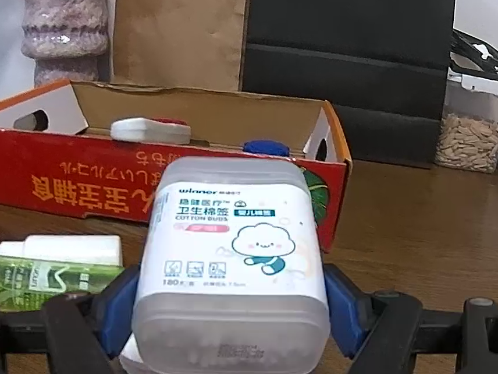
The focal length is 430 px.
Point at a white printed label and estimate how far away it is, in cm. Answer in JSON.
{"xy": [223, 238], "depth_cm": 13.3}
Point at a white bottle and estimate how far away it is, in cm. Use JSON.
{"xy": [232, 301], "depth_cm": 11.2}
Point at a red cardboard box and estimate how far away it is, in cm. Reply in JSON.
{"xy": [38, 164], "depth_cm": 31.6}
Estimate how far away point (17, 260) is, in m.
0.215
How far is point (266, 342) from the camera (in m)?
0.113
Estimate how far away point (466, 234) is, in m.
0.350
